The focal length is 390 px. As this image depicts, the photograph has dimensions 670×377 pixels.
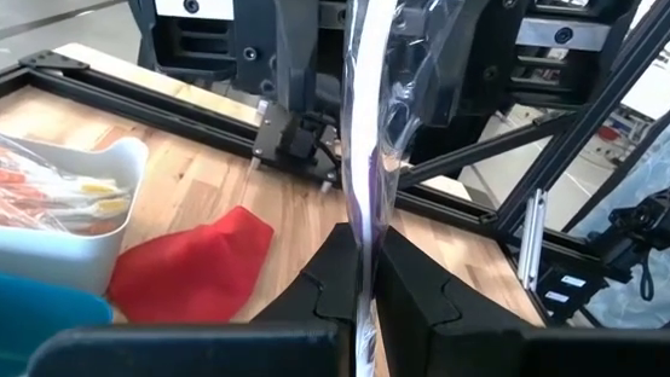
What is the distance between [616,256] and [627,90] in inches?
12.67

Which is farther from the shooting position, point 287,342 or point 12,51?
point 12,51

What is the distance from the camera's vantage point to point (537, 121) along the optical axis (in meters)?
0.55

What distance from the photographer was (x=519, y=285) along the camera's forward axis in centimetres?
56.9

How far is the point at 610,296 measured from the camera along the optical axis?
2.00 meters

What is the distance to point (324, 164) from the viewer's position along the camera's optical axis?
582 millimetres

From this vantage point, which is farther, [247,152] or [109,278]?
[247,152]

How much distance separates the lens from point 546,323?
0.52m

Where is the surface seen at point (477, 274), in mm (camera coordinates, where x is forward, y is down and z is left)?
(547, 120, -197)

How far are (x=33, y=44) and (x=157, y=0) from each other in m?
2.97

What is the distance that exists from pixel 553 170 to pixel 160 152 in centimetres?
55.2

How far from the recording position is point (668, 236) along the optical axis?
25.90 inches

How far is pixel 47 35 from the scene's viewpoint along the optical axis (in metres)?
2.51

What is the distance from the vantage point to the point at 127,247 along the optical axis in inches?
13.98

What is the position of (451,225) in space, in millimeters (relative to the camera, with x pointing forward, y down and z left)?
(638, 59, -189)

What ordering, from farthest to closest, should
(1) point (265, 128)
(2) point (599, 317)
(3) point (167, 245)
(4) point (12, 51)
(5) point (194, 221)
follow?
1. (4) point (12, 51)
2. (2) point (599, 317)
3. (1) point (265, 128)
4. (5) point (194, 221)
5. (3) point (167, 245)

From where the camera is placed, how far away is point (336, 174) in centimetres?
57.7

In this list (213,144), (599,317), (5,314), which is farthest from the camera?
(599,317)

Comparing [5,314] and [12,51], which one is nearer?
[5,314]

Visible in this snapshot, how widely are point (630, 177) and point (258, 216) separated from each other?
7.534ft

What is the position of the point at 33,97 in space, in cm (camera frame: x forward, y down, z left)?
(48.1, -11.5, 38.1)

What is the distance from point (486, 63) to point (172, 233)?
12.90 inches
